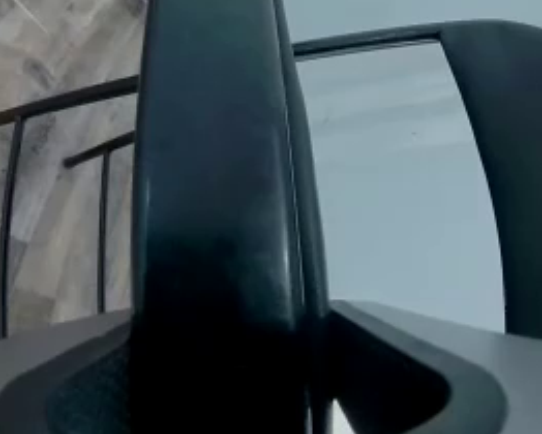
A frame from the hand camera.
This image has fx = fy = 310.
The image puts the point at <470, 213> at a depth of 0.86 meters.
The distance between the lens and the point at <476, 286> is 0.83 meters.
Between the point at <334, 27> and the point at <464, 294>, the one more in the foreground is the point at <464, 294>.
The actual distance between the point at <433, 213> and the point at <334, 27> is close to 0.77 meters.
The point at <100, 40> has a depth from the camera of 0.73 meters.
